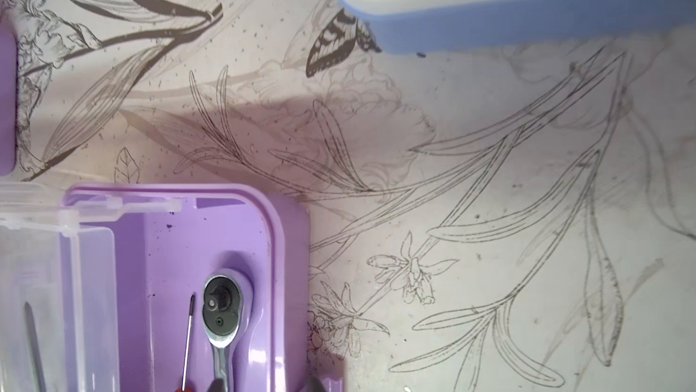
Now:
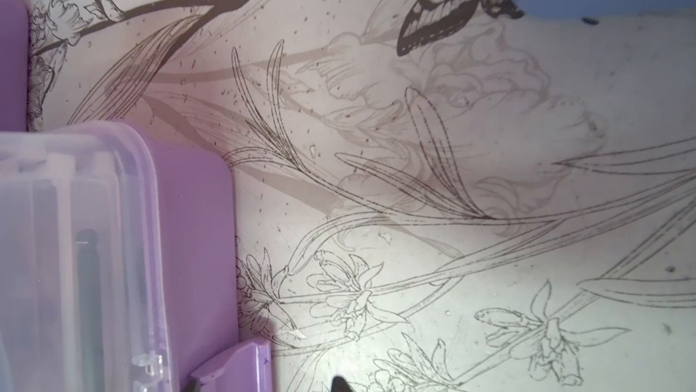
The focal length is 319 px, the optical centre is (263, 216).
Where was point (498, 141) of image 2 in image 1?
[373, 136]
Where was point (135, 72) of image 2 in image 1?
[112, 90]
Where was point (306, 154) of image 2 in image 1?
[247, 151]
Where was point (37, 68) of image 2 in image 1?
[24, 87]
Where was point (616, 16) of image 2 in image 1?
[435, 52]
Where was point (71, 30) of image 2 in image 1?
[55, 56]
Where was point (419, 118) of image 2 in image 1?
[323, 122]
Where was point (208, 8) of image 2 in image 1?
[170, 40]
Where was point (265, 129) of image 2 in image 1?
[217, 133]
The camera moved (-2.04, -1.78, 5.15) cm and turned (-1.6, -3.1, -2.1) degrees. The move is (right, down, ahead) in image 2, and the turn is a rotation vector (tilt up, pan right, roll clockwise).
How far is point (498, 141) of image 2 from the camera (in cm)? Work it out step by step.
Match in image 1: (373, 136)
Lens distortion: small
Without the rotation = (373, 136) rotated by (1.6, 3.1, 2.1) degrees = (397, 129)
Shift in x = 397 - 498 = -101 px
Pixels from centre = 397 - 263 = 134 px
Depth = (focal length · move right - pixels from centre · move ahead) / shift = (319 · (-2.04) - 134 · 5.15) / (-101) = (-650.76 - 690.1) / (-101) = -1340.86 / (-101) = 13.3 cm
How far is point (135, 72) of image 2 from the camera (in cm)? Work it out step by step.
Match in image 1: (112, 90)
Lens distortion: small, but non-square pixels can throw off triangulation
Depth ≈ 22.4 cm
